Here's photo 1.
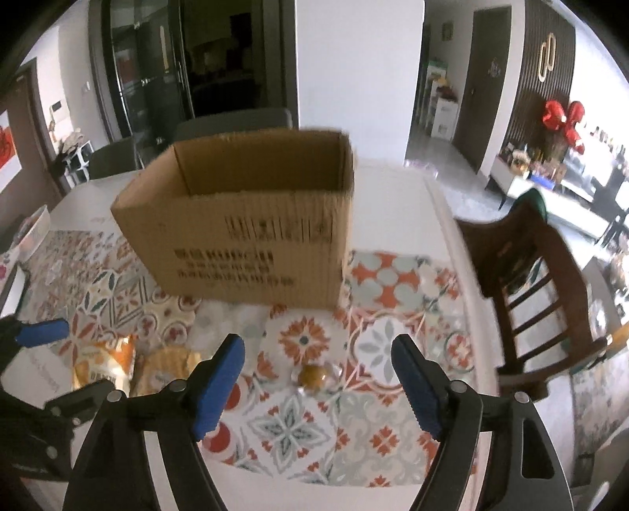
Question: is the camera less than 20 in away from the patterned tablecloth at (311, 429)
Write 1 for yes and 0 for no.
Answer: 1

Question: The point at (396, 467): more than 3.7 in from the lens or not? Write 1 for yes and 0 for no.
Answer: 1

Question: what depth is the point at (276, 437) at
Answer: The camera is 7.3 in from the point at (276, 437).

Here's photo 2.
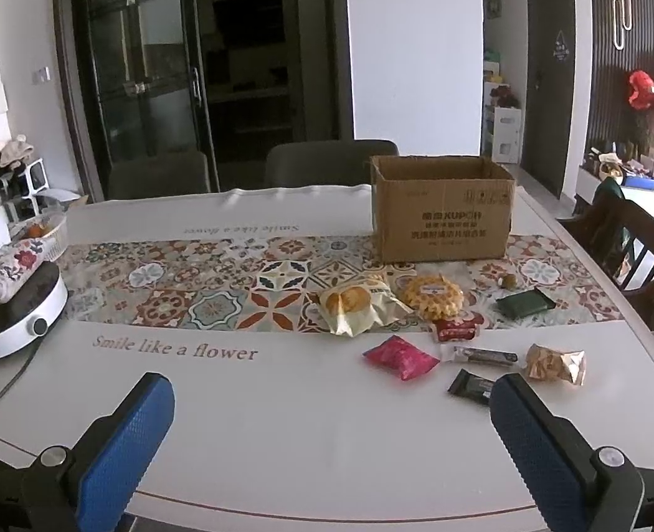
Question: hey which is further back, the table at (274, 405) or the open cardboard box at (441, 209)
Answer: The open cardboard box lies farther out.

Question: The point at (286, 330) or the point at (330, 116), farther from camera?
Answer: Looks like the point at (330, 116).

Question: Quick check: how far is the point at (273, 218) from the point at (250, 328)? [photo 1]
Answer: Estimated: 5.6 in.

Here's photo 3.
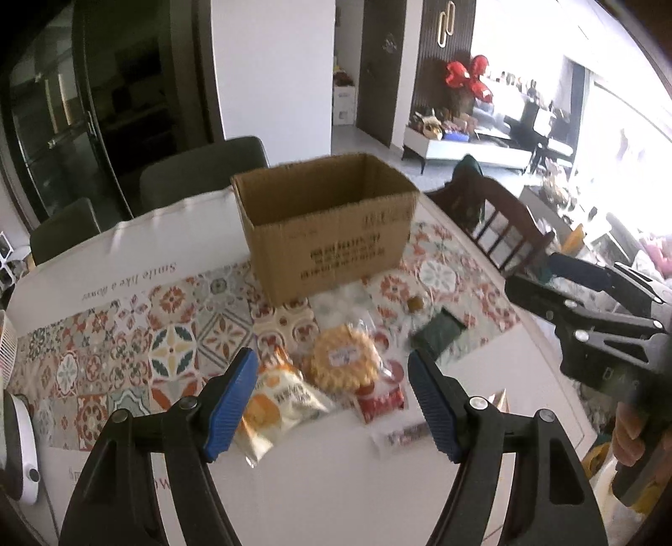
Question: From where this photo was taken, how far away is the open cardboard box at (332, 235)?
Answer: Roughly 12.3 in from the viewpoint.

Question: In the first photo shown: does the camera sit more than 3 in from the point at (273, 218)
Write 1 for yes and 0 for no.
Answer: 1

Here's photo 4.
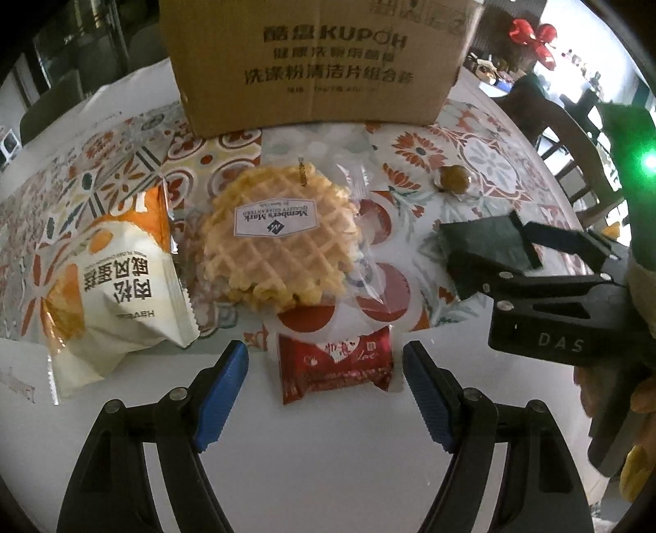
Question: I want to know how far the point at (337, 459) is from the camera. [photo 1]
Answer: Maybe 6.7 in.

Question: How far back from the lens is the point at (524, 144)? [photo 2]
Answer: About 132.7 in.

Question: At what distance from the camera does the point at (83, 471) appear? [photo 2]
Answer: I'd estimate 2.5 in.

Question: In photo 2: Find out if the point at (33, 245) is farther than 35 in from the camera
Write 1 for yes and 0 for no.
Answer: 0

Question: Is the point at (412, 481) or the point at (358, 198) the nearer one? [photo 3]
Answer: The point at (412, 481), I think.

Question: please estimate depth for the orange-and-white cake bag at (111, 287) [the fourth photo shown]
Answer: 3.1 in or so.

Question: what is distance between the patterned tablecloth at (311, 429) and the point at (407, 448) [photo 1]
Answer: Around 3.7 in, point to point.

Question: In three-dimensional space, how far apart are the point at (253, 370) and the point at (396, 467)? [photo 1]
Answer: Around 6.9 in, point to point.

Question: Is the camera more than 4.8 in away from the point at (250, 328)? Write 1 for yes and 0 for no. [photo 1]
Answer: 1

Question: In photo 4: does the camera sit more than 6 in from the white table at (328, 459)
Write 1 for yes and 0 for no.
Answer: 0

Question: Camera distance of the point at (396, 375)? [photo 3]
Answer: 12.5 in, roughly.

